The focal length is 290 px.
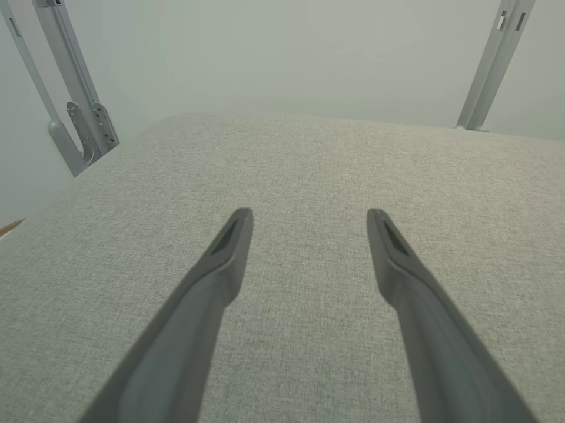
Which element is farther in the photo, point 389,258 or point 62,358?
point 62,358

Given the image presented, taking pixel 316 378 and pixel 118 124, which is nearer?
pixel 316 378

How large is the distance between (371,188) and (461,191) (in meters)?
0.084

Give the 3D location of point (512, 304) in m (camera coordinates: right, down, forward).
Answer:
(0.149, 0.061, 0.176)

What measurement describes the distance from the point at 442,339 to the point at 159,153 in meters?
0.329

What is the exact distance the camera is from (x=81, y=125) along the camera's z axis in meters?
0.704

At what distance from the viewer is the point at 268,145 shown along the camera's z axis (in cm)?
32.9

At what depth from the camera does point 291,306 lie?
18.1 centimetres

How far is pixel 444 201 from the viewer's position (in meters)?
0.248

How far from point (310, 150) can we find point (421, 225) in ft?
0.483

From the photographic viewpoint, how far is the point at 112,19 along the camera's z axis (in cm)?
59.0

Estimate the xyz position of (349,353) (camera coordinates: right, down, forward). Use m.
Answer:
(0.038, 0.080, 0.161)

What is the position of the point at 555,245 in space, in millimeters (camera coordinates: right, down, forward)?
(215, 27, 208)

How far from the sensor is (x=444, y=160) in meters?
0.298

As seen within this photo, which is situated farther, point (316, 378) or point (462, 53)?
point (462, 53)

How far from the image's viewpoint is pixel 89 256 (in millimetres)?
218

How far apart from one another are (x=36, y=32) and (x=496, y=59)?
96.3 cm

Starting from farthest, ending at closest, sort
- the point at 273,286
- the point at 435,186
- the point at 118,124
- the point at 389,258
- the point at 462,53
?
the point at 118,124 → the point at 462,53 → the point at 435,186 → the point at 273,286 → the point at 389,258

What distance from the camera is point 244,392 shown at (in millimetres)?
151

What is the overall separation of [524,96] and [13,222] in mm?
1127

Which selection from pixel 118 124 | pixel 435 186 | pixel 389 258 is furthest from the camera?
pixel 118 124

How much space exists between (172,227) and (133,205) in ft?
0.167

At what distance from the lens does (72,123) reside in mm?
681
